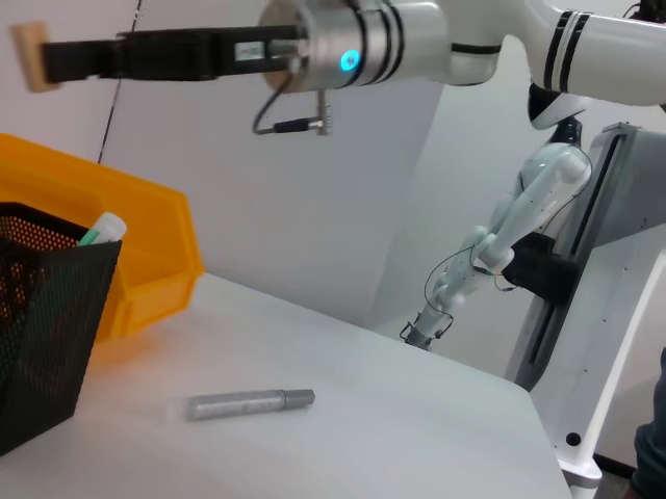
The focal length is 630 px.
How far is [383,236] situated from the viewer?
80.1cm

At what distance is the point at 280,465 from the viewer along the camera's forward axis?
39.1cm

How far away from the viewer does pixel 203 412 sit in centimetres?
41.3

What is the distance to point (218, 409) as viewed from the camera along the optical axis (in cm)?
42.1

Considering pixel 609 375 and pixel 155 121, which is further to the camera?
pixel 609 375

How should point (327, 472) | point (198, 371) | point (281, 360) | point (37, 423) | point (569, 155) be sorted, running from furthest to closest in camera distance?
1. point (569, 155)
2. point (281, 360)
3. point (198, 371)
4. point (327, 472)
5. point (37, 423)

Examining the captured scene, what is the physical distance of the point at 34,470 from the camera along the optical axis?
31.5 cm

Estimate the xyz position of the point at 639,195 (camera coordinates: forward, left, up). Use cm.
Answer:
(180.5, -88.3, 15.9)

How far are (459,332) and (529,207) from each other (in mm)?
860

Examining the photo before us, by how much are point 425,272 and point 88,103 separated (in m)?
1.87

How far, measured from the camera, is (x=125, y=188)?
546mm

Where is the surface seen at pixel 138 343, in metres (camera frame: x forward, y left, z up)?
(0.510, 0.150, -0.073)

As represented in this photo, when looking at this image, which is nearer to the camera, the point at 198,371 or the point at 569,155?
the point at 198,371

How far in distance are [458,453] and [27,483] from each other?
1.024 ft

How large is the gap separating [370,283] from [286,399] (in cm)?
36.1

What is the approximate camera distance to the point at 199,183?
2.703 feet

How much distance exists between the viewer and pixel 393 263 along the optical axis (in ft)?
8.20

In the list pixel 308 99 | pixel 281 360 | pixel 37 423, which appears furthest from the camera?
pixel 308 99

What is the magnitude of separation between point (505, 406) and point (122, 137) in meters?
0.57

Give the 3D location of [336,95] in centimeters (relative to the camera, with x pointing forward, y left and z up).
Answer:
(78.6, -1.3, 19.5)

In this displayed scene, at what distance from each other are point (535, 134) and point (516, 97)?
0.16 meters

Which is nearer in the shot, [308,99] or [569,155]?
[308,99]

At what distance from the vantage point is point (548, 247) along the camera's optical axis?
6.323 ft
